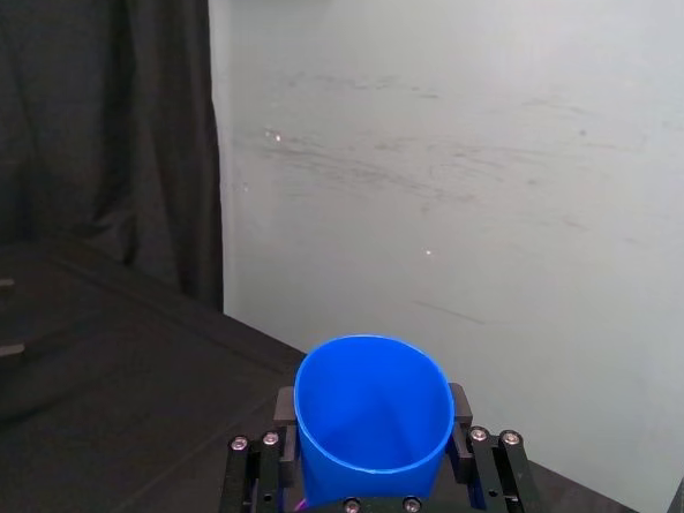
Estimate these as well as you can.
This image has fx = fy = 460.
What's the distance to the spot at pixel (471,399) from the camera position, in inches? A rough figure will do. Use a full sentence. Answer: The distance between the lens and the spot at pixel (471,399) is 29 inches.
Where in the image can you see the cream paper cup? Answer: I can't answer that: there isn't a cream paper cup in the photo.
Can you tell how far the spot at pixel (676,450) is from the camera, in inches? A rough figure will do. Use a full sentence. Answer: The distance from the camera to the spot at pixel (676,450) comes out to 23 inches.
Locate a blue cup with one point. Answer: (371,423)
